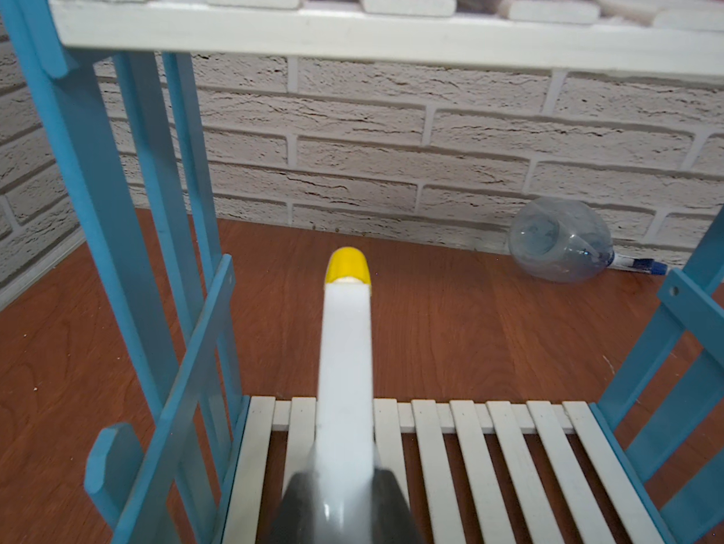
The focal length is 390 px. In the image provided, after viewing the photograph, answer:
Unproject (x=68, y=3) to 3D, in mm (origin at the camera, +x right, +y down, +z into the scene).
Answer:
(-60, -51, 76)

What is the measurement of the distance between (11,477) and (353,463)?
32.0 centimetres

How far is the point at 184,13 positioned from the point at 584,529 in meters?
0.328

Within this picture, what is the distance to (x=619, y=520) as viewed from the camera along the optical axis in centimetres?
27.9

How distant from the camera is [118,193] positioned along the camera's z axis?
11.1 centimetres

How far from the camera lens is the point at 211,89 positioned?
488 mm

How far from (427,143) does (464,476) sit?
35.7 centimetres

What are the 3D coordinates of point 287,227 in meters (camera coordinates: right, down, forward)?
(-0.105, -0.058, 0.538)

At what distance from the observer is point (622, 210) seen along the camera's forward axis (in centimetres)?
51.5

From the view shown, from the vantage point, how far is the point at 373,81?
46.2 centimetres

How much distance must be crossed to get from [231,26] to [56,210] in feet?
1.932

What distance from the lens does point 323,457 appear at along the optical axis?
0.087 m

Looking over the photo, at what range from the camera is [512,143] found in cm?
48.8

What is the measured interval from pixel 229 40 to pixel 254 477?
254mm

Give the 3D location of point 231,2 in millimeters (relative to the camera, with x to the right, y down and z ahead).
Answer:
(-27, -52, 77)

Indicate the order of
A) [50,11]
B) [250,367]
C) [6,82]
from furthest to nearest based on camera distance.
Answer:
[6,82] > [250,367] > [50,11]

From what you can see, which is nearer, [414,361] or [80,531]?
[80,531]

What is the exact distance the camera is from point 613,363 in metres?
0.399

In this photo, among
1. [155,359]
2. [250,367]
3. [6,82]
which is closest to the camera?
[155,359]

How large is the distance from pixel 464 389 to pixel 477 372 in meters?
0.025

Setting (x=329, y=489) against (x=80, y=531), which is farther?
(x=80, y=531)

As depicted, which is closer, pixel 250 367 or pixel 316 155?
pixel 250 367

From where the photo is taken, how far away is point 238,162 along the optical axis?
536 mm
